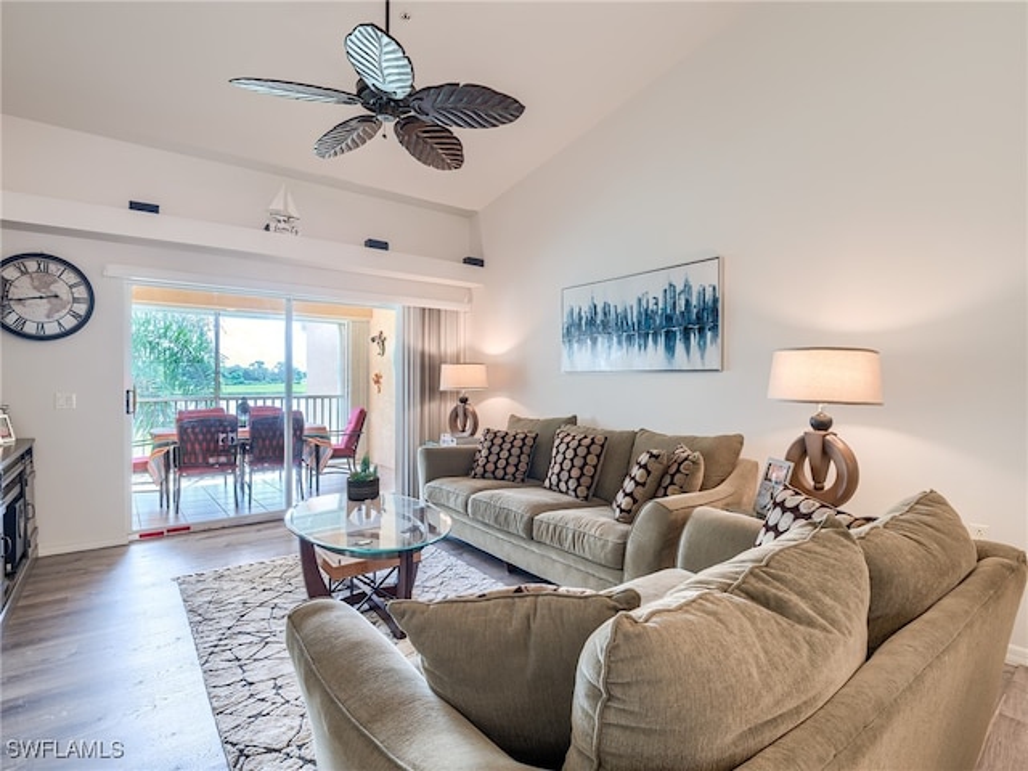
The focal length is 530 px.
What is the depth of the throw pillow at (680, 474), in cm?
289.8
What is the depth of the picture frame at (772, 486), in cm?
282.0
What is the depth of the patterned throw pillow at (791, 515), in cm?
183.3
